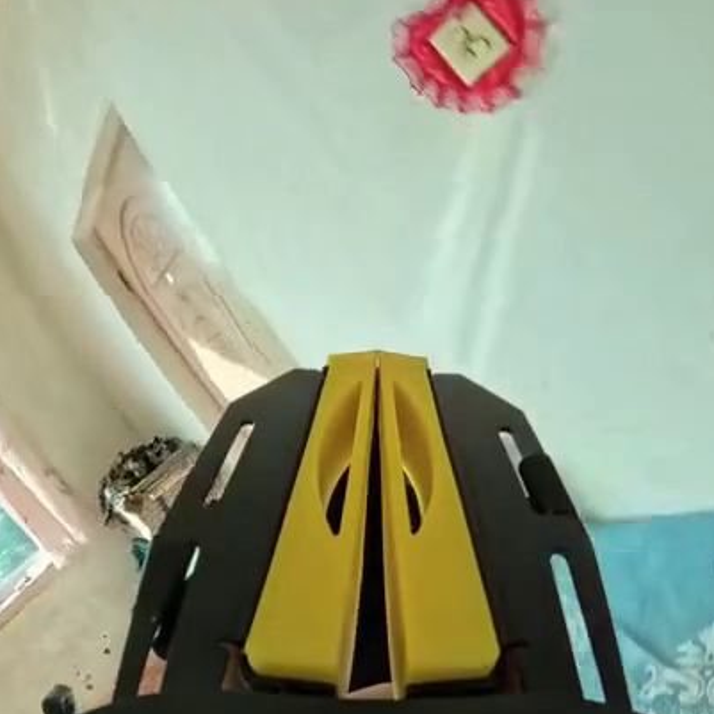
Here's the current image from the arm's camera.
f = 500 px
> Work out how far point (x=682, y=349) is from the camera's viewpoint. A rough figure will do. Spell it out.
Eighty-four centimetres
> How much distance separates the camera from point (x=34, y=430)? A rough figure will do. Spell it out.
Three hundred fifteen centimetres
> I need to know which is nearer the camera, point (x=629, y=399) or point (x=2, y=675).
Point (x=629, y=399)
> I want to know how far point (x=438, y=98) is from the camera. A rough figure will do. Spell it out.
Eighty-six centimetres
> I'm wondering how far point (x=438, y=98) is from point (x=629, y=399). A rough figure will do. Spell it out.
Seventy-three centimetres
